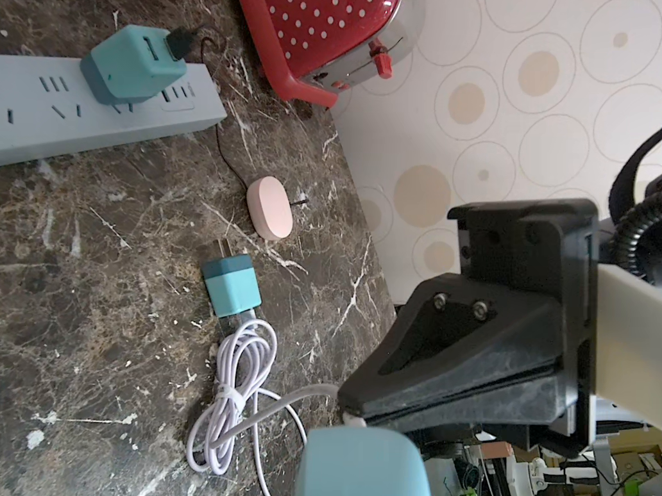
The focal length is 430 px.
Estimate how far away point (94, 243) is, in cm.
28.1
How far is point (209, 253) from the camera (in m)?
0.379
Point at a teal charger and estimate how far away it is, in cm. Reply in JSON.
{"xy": [129, 65], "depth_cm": 25.0}
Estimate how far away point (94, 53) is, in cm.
25.3
